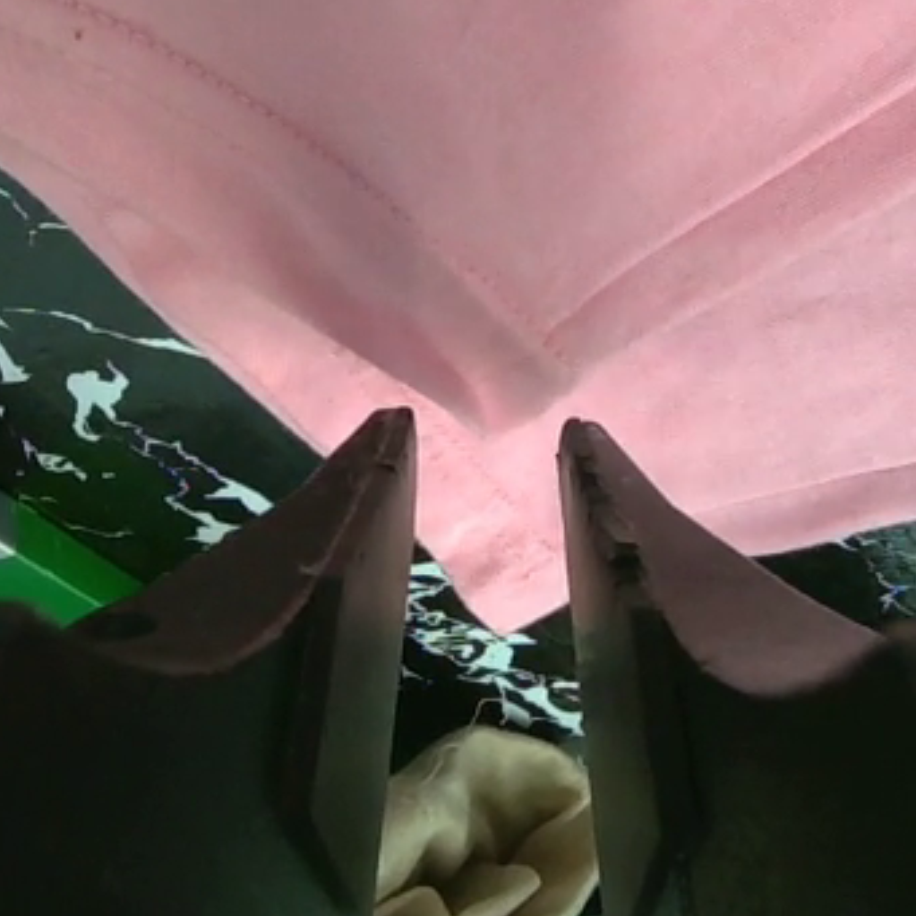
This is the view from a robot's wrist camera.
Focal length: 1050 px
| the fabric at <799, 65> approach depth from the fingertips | 0.8 in |
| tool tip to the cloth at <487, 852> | 6.6 in |
